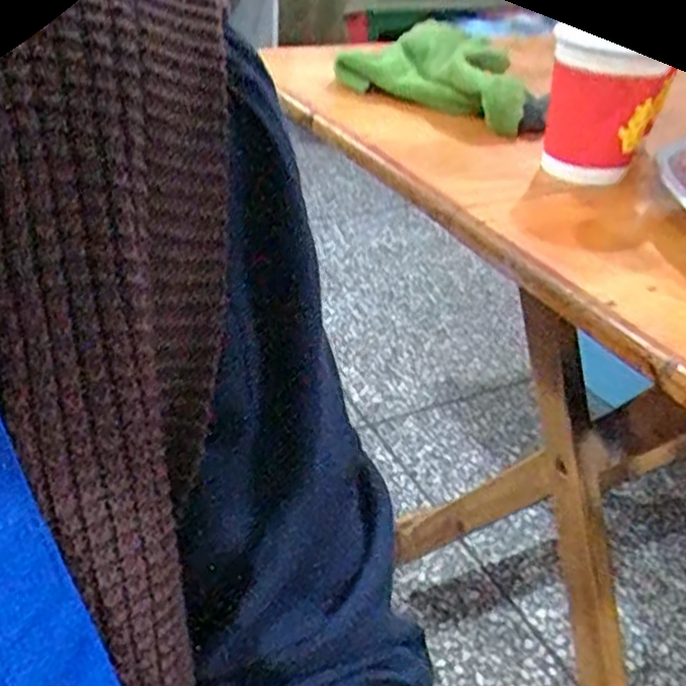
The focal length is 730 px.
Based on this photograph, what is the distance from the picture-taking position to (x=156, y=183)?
172mm

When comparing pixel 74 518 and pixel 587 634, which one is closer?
pixel 74 518

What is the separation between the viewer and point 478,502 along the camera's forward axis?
81.5 centimetres

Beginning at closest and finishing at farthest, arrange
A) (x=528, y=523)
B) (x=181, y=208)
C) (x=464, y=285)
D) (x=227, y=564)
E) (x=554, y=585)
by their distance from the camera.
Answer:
(x=181, y=208), (x=227, y=564), (x=554, y=585), (x=528, y=523), (x=464, y=285)

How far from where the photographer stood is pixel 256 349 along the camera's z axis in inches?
7.82

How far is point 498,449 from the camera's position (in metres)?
1.329

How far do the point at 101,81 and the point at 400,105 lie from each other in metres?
0.453

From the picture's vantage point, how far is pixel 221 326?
188 millimetres

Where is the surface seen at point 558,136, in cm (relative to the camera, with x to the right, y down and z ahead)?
(14.2, -13.7, 48.0)

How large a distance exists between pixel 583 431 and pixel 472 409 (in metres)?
0.824

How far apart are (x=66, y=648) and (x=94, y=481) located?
3.5 centimetres

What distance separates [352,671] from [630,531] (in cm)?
110.3

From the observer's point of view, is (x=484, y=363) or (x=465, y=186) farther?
(x=484, y=363)

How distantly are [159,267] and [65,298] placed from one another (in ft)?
0.079

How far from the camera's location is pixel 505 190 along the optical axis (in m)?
0.458

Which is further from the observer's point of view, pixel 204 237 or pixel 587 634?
pixel 587 634

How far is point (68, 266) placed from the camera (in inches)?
6.25

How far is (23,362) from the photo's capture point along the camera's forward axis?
0.505ft

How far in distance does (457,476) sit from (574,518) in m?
0.691

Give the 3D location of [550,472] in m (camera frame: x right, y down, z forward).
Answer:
(0.185, 0.114, 0.645)

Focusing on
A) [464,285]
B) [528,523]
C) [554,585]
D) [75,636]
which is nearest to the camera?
[75,636]

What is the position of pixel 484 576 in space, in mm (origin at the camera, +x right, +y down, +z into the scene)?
(216, 357, 1112)

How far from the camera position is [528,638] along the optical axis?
3.324 feet
